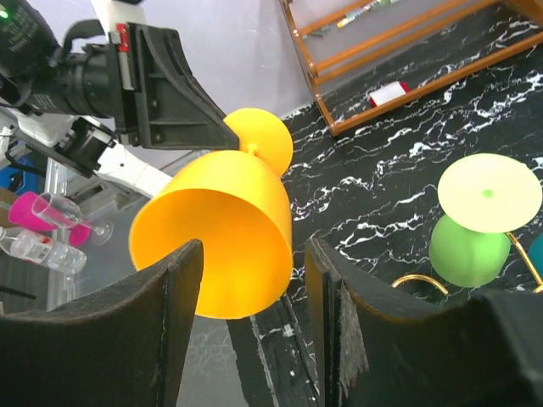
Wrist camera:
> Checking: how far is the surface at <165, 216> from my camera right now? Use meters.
0.170 m
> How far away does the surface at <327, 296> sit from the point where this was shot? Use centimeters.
10.8 cm
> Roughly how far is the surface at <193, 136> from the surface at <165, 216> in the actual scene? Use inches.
5.7 in
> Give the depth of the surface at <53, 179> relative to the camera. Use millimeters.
1015 mm
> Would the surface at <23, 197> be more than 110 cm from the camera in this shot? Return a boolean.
false
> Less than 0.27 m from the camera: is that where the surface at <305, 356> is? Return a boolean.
false
